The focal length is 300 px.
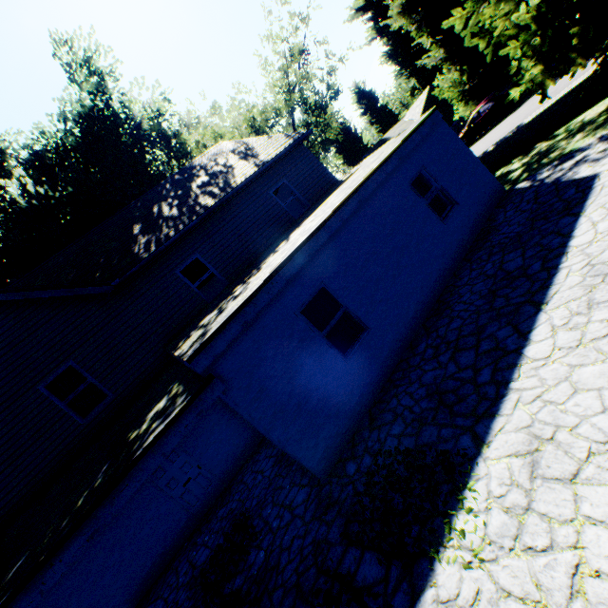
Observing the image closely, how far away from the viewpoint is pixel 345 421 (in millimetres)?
6199

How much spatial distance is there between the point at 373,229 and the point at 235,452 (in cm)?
814

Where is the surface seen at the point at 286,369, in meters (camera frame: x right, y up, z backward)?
(-0.35, -1.29, -6.02)

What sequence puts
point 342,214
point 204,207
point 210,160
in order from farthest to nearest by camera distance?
1. point 210,160
2. point 204,207
3. point 342,214

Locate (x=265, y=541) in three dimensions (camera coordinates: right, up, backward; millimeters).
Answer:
(-740, -4559, -5848)

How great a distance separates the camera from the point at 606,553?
91.3 inches

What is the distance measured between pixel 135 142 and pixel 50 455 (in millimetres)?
20472

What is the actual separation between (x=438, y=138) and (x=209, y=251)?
27.4 ft

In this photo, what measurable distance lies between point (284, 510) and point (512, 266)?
6780mm

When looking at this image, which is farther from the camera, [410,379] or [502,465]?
[410,379]

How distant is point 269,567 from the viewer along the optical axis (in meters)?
5.20

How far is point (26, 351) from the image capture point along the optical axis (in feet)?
28.3

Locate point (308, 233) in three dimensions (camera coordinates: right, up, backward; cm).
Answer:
(10, 162, -696)

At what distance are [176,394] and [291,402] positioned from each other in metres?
2.27

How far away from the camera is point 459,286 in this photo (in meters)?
7.39

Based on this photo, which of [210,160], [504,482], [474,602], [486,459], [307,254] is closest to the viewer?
[474,602]

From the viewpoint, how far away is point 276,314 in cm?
620

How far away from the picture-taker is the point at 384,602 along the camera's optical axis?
3314 mm

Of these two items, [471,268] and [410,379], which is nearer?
[410,379]

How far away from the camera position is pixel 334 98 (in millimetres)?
20125

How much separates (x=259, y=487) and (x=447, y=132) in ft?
38.0

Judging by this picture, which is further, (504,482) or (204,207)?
(204,207)

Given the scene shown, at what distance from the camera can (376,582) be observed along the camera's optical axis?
11.6ft
